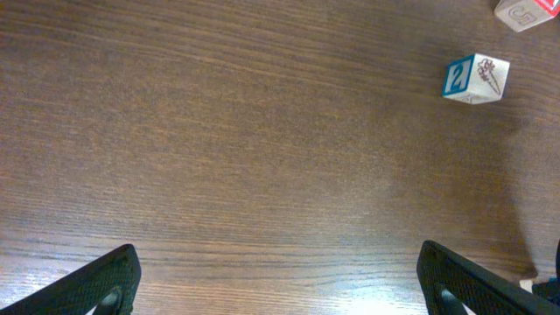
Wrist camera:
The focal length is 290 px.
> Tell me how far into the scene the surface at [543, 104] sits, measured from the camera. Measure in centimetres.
Estimated at 25.8 cm.
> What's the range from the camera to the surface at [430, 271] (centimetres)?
I'd estimate 8.8 cm.
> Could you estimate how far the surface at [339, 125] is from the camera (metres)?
Roughly 0.237 m.
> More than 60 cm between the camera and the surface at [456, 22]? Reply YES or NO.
NO.
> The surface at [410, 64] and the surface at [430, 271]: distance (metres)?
Roughly 0.203 m.
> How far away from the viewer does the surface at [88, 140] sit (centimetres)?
The surface at [88, 140] sits about 21.5 cm away.
